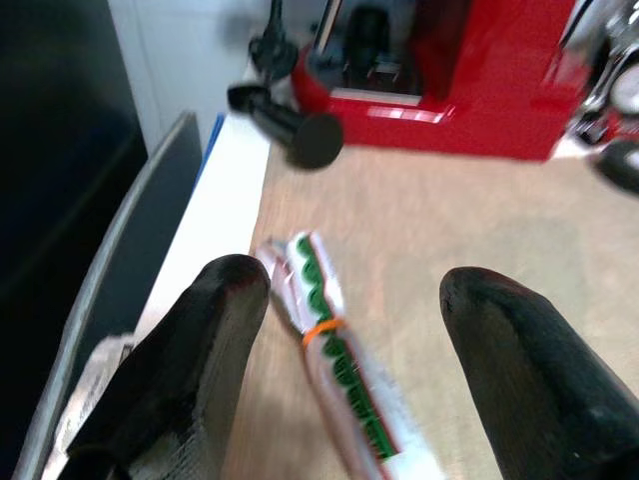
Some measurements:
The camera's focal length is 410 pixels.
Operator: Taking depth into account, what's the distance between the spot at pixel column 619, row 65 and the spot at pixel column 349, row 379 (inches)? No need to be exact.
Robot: about 17 in
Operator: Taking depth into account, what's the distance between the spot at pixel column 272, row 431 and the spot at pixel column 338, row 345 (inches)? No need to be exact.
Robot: about 2 in
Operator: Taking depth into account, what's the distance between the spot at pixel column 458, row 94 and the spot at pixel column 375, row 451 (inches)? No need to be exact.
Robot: about 11 in
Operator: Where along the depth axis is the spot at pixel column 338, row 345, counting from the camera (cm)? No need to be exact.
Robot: about 21 cm
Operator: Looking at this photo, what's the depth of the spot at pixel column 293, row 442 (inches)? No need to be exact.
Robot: about 7 in
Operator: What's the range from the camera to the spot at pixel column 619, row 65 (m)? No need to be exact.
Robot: about 0.41 m
